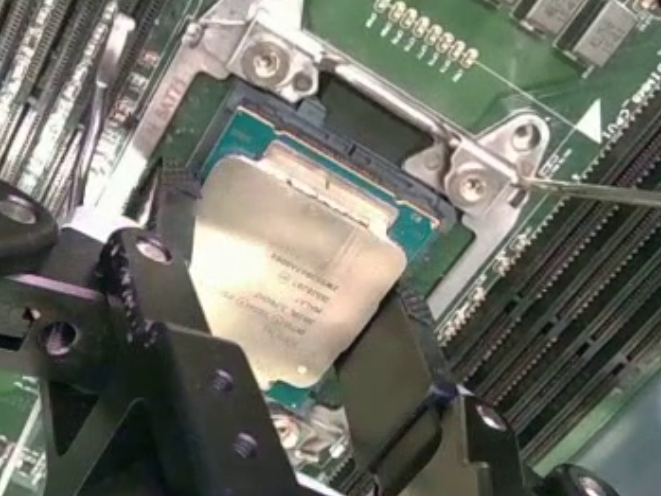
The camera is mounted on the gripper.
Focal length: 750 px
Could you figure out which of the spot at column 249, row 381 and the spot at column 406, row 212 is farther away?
The spot at column 406, row 212.
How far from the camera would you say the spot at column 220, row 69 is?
The depth is 14.1 centimetres.
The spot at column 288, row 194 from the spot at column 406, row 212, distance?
~2.4 centimetres
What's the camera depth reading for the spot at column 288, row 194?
It's about 14.1 centimetres away.
